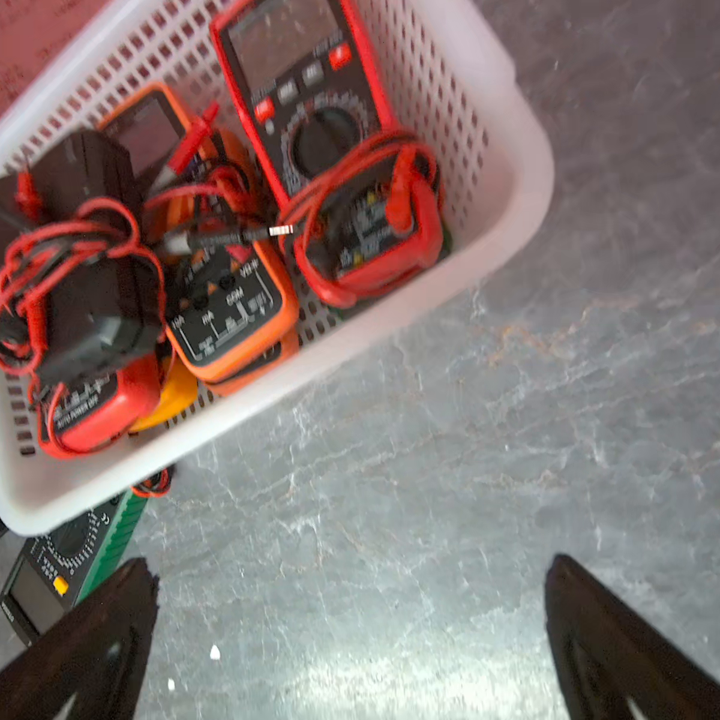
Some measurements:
The large red multimeter at (296,51): how far above or below the gripper axis, as the wrist camera sees it, in mm? Roughly is fine. -> 126 mm up
What translation, sideways and vertical only, points the jaws at the white basket at (447,66), in mm? Roughly is fine. -> 46 mm to the right, 115 mm up
How much further along its pointing direction must the tool tip go to reach the level of the large red multimeter at (296,51), in mm? Roughly is fine. -> 196 mm
Measure the sideways offset of the large red multimeter at (296,51) from the jaws. Answer in mm. Roughly is fine. -> 27 mm to the left
